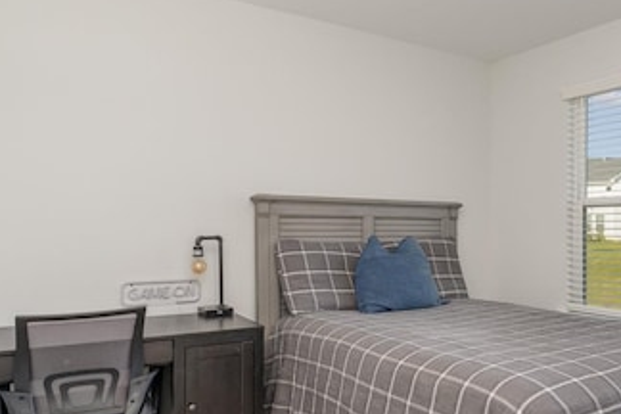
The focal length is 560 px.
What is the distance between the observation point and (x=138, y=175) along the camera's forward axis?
312 centimetres

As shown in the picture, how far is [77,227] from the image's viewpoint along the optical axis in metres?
2.98

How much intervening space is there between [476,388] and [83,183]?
2.17 metres

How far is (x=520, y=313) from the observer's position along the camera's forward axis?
9.71ft

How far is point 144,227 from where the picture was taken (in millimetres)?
3118

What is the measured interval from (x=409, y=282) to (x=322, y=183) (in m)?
0.87

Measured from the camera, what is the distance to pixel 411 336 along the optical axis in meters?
2.39

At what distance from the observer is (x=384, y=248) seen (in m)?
3.44

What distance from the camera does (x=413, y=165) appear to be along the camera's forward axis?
3.92m

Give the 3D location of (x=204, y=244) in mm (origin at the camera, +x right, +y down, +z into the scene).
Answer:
(-559, 213, 3239)

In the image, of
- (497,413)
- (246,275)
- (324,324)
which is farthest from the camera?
(246,275)

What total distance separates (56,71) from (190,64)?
0.64 m

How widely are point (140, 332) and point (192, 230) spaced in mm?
932

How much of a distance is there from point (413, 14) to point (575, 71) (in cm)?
114

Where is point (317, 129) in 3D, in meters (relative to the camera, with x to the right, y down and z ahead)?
(0.07, -0.48, 3.61)

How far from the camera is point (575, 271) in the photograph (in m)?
3.46

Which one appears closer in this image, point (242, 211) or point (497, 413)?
point (497, 413)

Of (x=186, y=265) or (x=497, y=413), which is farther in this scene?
(x=186, y=265)

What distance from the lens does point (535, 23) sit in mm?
3394

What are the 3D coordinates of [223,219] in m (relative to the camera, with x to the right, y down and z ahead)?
(-0.47, 0.08, 3.30)

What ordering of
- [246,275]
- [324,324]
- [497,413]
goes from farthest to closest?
[246,275] → [324,324] → [497,413]

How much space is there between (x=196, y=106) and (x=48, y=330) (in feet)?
4.85

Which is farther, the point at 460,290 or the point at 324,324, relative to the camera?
the point at 460,290
